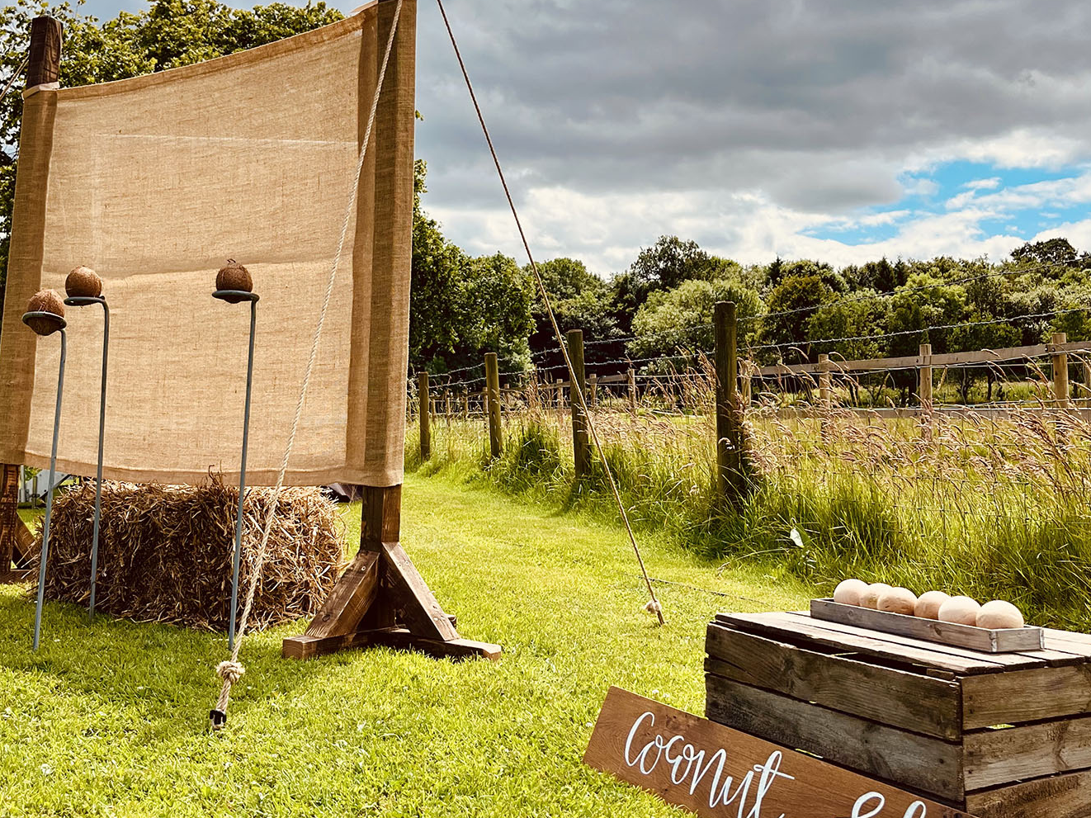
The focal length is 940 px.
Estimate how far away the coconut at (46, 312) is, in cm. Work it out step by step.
Endpoints: (45, 289), (45, 335)
True size ≈ 19.5 cm
Apparent size = 335 − 289 = 46 px
Distance = focal length × true size / apparent size = 940 × 19.5 / 46 = 398.5 cm
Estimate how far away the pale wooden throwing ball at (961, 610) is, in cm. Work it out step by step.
Endpoints: (937, 610), (979, 610)
True size ≈ 10.0 cm
Apparent size = 979 − 937 = 42 px
Distance = focal length × true size / apparent size = 940 × 10.0 / 42 = 223.8 cm
